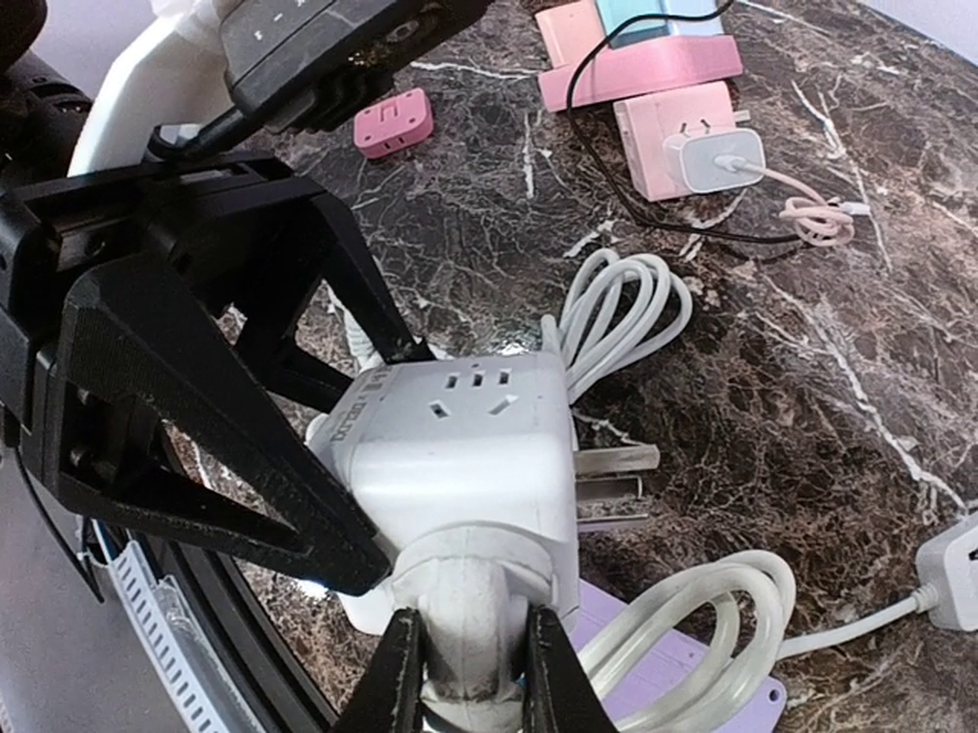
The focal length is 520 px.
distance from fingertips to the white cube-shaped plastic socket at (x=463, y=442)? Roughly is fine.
4 cm.

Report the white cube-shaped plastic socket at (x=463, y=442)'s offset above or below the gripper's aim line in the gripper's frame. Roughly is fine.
Up 3 cm.

